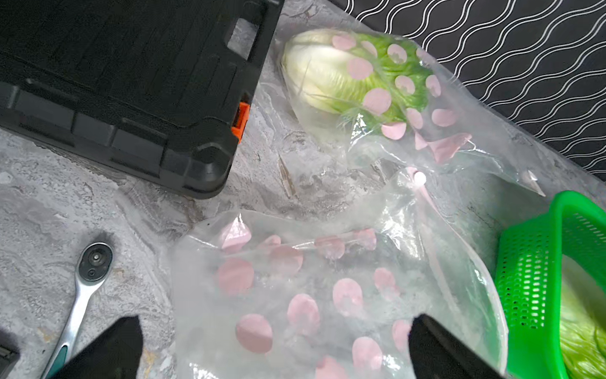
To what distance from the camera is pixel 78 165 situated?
0.245 metres

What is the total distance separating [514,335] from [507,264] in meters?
0.094

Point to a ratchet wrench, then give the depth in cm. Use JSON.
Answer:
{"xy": [85, 298], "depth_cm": 21.9}

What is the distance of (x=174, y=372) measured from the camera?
24.4 centimetres

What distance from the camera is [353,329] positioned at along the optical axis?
0.744 feet

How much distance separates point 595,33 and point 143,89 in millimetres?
640

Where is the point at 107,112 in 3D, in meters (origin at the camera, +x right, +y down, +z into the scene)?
(-0.147, -0.054, 0.198)

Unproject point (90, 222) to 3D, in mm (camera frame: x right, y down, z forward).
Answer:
(-190, 27, 240)

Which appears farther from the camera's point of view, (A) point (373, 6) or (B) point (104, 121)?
(A) point (373, 6)

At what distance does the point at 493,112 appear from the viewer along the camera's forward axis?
597mm

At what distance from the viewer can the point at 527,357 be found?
0.375 meters

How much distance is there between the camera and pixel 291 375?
186mm

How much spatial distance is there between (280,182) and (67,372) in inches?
10.75

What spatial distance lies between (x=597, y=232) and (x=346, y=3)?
0.534 m

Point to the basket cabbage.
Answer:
[590, 355]

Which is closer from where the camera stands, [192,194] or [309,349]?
[309,349]

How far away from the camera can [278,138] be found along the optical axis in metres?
0.347

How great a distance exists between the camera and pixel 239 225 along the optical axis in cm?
22.3
